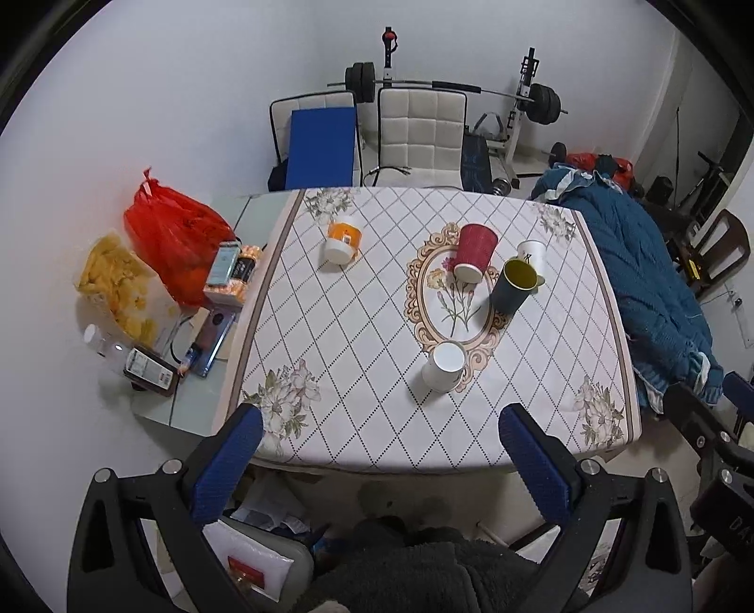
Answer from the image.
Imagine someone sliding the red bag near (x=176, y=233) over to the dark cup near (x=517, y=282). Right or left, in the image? right
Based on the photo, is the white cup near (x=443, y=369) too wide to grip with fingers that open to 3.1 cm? yep
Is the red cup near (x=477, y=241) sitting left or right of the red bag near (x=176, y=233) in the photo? right
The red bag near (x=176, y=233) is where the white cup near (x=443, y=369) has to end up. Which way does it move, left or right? left
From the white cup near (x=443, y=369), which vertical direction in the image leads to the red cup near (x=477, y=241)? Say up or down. up
